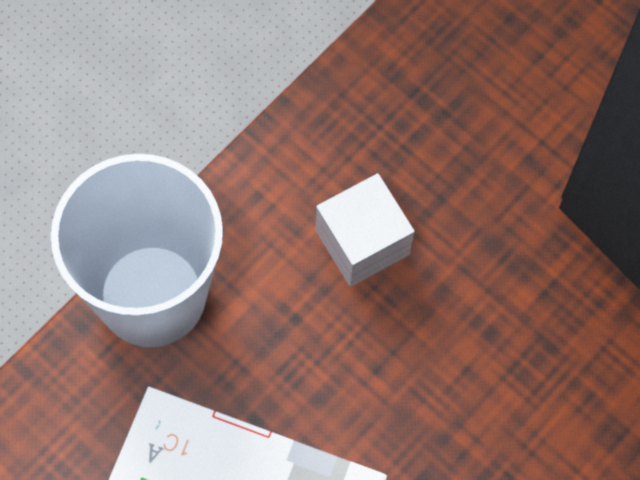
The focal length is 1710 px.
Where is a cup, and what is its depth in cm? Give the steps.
Position in the image: (139, 246)
Endpoints: (53, 224), (214, 269)
Size in pixels = √((214 - 53)² + (269 - 224)²) = 167 px
True size ≈ 8.0 cm
Depth = focal length · true size / size in pixels = 1710 · 8.0 / 167 = 81.9 cm
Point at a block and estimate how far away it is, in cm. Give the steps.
Position in the image: (364, 230)
Endpoints: (344, 192), (384, 267)
Size in pixels = √((384 - 344)² + (267 - 192)²) = 85 px
True size ≈ 4.7 cm
Depth = focal length · true size / size in pixels = 1710 · 4.7 / 85 = 94.6 cm
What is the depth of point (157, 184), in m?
0.847
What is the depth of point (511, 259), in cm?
91.7
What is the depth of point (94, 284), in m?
0.883
